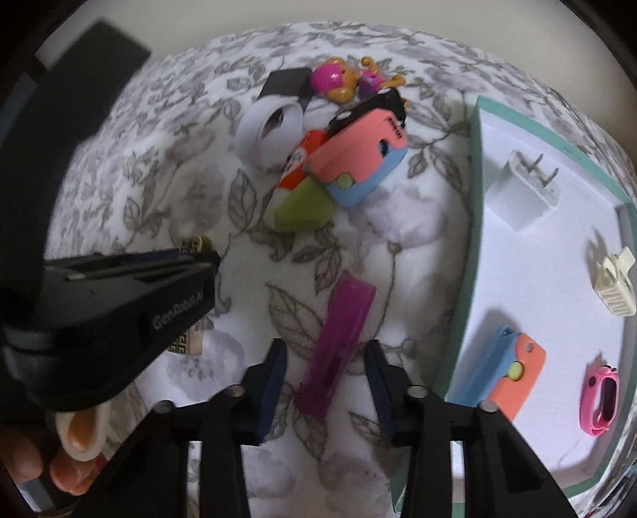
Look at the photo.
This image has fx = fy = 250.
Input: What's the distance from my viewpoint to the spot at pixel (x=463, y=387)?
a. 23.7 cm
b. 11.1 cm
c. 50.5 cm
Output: b.
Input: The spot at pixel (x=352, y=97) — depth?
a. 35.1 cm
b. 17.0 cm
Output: b.
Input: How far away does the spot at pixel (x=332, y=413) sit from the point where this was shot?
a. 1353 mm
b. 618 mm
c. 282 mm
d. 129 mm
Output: d.
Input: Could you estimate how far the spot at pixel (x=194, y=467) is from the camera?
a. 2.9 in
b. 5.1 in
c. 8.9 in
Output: b.
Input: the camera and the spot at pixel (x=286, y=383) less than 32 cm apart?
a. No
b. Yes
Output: b.
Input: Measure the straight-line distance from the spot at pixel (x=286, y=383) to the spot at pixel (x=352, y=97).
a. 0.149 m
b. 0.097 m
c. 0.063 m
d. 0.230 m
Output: d.
